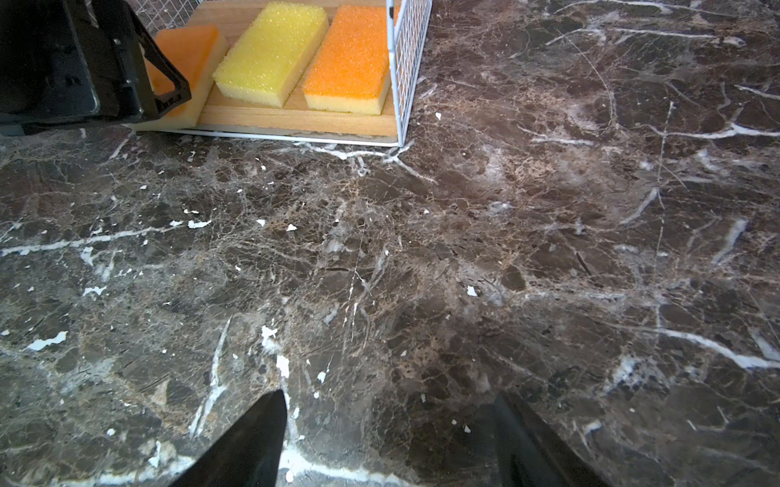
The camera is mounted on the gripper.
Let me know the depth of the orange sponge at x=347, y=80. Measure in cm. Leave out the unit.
23.8
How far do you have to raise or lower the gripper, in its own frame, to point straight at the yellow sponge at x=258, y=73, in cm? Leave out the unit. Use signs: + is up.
+11.2
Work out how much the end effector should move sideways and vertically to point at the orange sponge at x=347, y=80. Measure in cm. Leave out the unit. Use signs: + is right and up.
(-3.0, +10.5)
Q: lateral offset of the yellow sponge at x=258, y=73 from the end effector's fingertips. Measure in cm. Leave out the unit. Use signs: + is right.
-11.5
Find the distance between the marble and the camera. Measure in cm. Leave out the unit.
22.0
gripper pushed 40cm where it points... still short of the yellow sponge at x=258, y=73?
no
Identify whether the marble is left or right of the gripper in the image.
left
